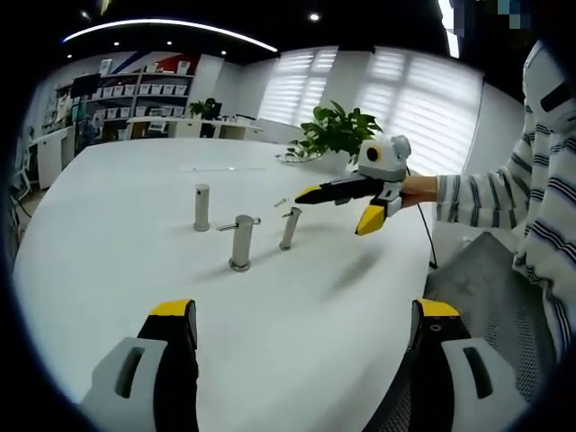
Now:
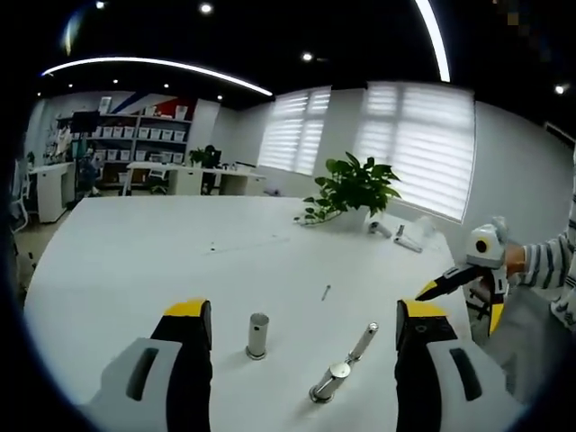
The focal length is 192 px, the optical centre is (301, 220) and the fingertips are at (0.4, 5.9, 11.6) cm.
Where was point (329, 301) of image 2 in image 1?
[282, 208]
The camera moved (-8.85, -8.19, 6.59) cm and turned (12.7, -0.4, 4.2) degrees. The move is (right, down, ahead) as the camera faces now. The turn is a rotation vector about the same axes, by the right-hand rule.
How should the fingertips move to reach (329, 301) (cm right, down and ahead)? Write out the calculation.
In image 1: (282, 208)
Lens distortion: too large to triangulate
Depth ≈ 32.8 cm
Right of the camera ≈ 5.3 cm
Down from the camera ≈ 14.9 cm
Offset = (right, down, depth) - fingertips = (5.3, 14.9, 32.8) - (0.4, 5.9, 11.6) = (4.9, 9.0, 21.2) cm
Between the fingers? no
